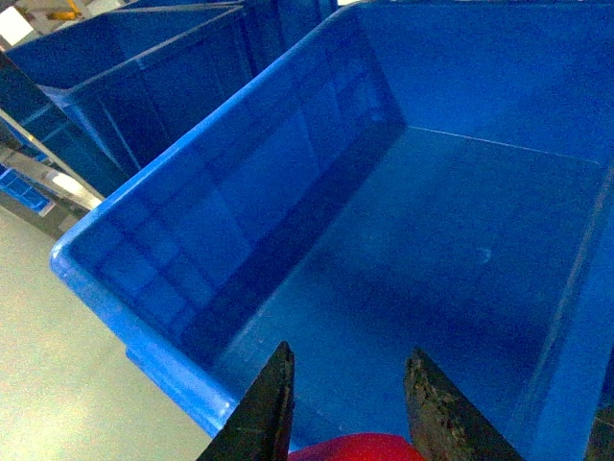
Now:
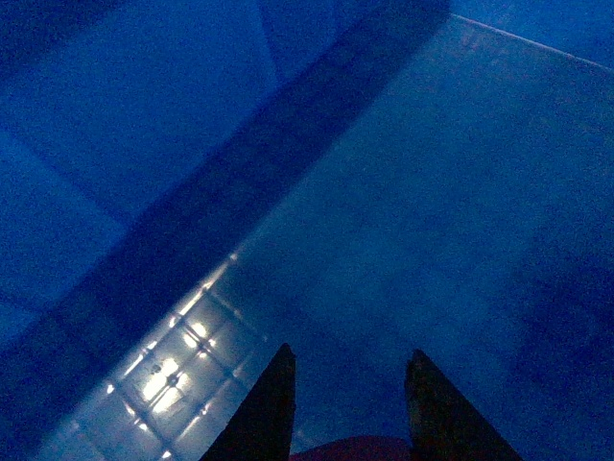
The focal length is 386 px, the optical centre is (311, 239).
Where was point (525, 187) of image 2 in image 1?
[454, 203]
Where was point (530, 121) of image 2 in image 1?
[454, 172]
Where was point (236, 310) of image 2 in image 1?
[311, 277]
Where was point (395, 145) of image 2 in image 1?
[384, 193]
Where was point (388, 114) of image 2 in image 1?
[379, 179]
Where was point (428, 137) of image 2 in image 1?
[401, 187]
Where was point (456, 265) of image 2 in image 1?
[421, 242]
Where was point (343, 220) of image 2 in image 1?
[361, 230]
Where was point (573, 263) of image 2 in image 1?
[480, 232]
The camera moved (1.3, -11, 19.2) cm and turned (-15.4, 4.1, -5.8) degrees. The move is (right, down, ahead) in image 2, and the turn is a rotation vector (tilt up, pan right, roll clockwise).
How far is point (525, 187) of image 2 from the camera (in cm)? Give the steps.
Match in image 1: (454, 203)
Lens distortion: small
With the camera's turn undone = (454, 203) rotated by (15.4, -4.1, 5.8) degrees = (439, 110)
Shift in x = 439 - 525 = -86 px
Pixels from centre = 439 - 311 = 128 px
Depth = (focal length * move right - pixels from centre * move ahead) / shift = (386 * 1.3 - 128 * 19.2) / (-86) = (501.8 - 2457.6) / (-86) = -1955.8 / (-86) = 22.7 cm
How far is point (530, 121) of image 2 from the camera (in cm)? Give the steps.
Match in image 1: (454, 172)
Lens distortion: small
With the camera's turn undone = (454, 172) rotated by (15.4, -4.1, 5.8) degrees = (445, 75)
Shift in x = 445 - 530 = -85 px
Pixels from centre = 445 - 311 = 134 px
Depth = (focal length * move right - pixels from centre * move ahead) / shift = (386 * 1.3 - 134 * 19.2) / (-85) = (501.8 - 2572.8) / (-85) = -2071 / (-85) = 24.4 cm
